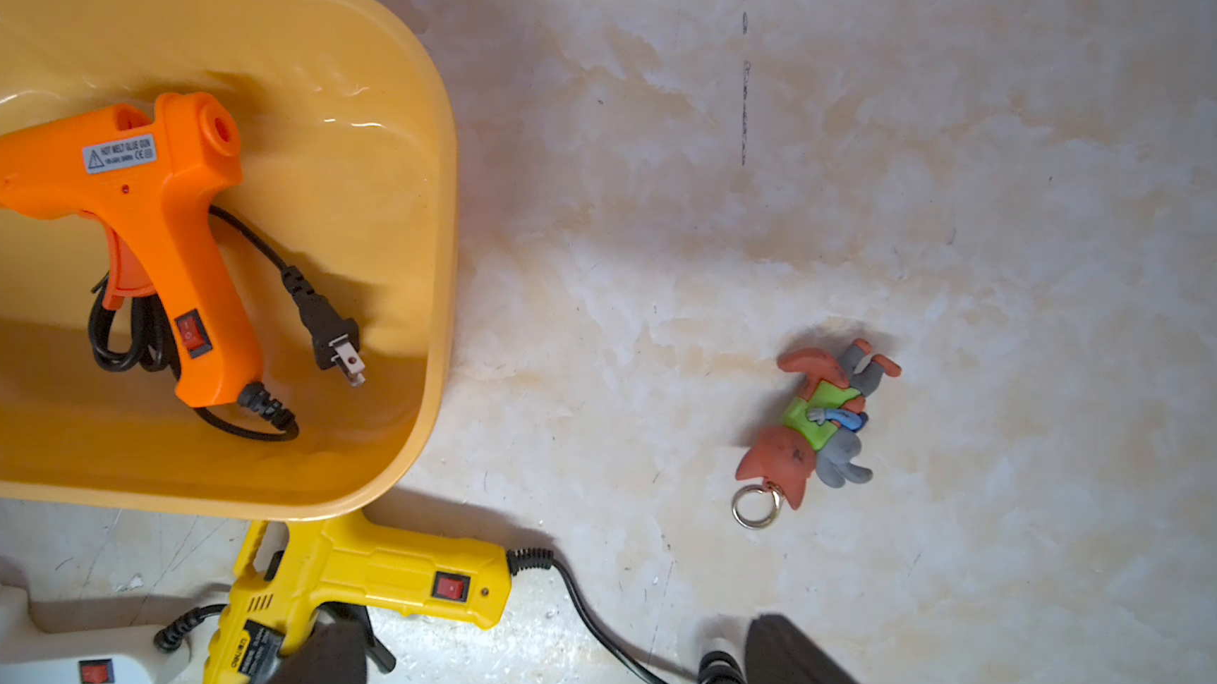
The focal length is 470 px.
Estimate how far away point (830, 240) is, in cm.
22.4
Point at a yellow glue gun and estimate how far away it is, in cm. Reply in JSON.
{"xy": [355, 563], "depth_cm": 20.4}
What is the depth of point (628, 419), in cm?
23.0
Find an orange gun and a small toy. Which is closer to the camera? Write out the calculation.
Orange gun: pixel (110, 166), depth: about 17.4 cm
Small toy: pixel (796, 448), depth: about 20.6 cm
Comparison: 17.4 < 20.6
Closer to the camera: orange gun
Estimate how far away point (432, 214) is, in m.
0.221
